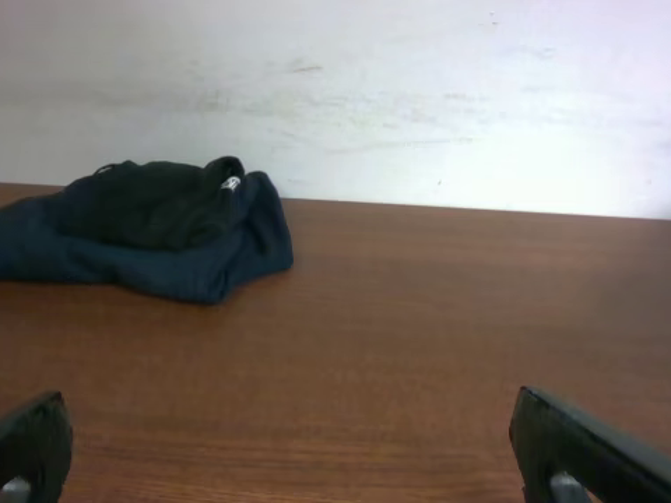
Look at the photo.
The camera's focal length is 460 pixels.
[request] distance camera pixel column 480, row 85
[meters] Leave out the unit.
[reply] 0.558
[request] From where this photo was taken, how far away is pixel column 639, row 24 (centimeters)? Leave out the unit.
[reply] 52.7
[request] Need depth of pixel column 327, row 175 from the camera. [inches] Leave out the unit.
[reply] 24.1
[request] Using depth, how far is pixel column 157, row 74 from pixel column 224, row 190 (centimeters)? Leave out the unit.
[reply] 19.1
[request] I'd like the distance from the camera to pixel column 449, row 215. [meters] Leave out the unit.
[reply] 0.605
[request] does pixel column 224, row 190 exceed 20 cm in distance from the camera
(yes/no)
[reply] yes
